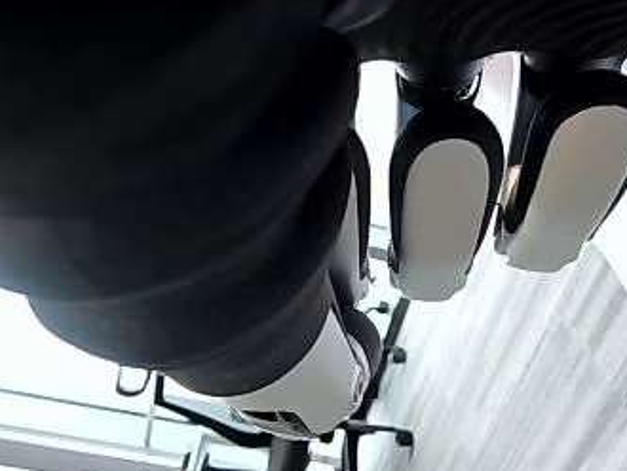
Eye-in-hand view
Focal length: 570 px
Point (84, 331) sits 7 centimeters from the camera.
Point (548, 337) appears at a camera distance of 104 centimeters.
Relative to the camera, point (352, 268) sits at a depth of 11 centimeters.
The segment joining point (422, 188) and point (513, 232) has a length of 3 centimeters.
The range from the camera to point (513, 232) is 11 centimeters.
